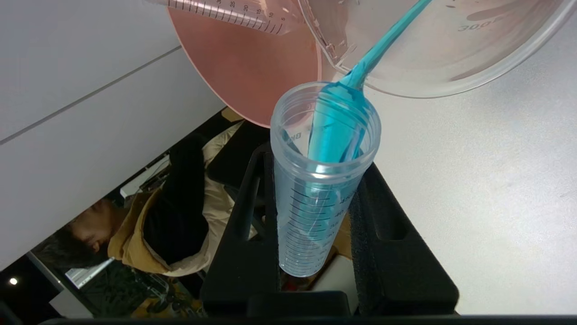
Of the two, the pink bowl at column 243, row 68 and the container at column 455, row 68, the farther is the pink bowl.
Comparing the surface at column 560, row 45 with the surface at column 132, row 212, the object at greater depth is the surface at column 132, row 212.
The distance from the camera to the surface at column 486, row 165 is 21.9 cm.
Measured from the camera, the farther of the surface at column 428, row 106 and the surface at column 334, row 24 is the surface at column 428, row 106.
The surface at column 99, row 171 lies at roughly 51.7 cm from the camera.
The camera is separated from the surface at column 220, row 200 by 96.2 cm.
The Euclidean distance from the container at column 455, row 68 to the pink bowl at column 243, row 68 measures 20.0 cm.
